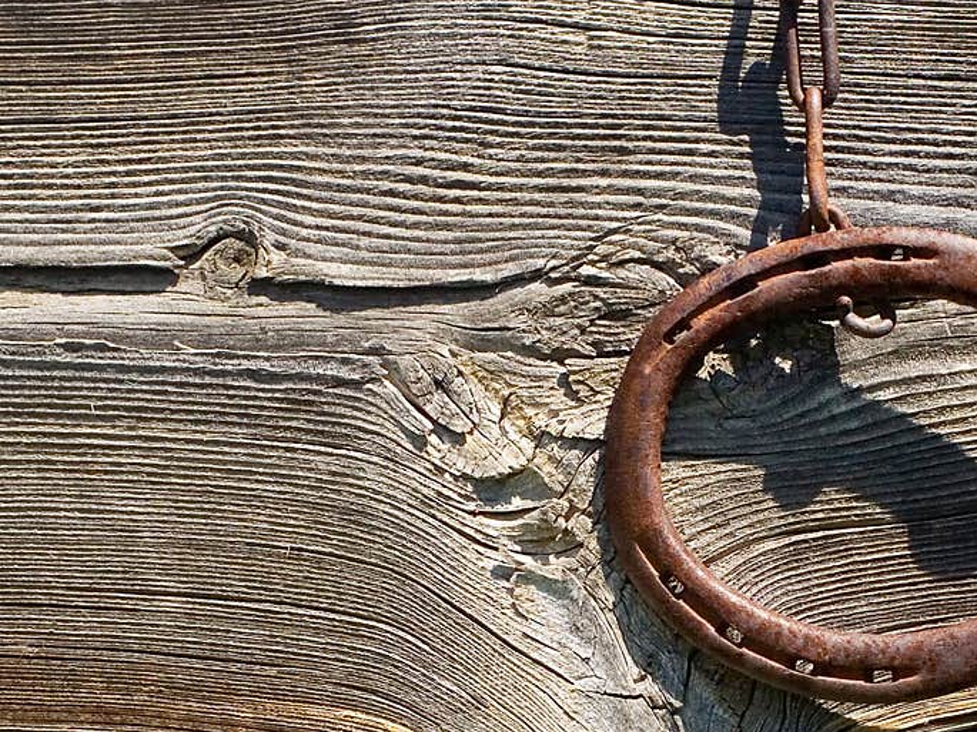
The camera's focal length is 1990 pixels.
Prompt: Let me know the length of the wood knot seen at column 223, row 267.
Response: Somewhere around 2.4 centimeters.

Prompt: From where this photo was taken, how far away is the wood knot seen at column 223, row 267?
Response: About 57.5 centimeters.

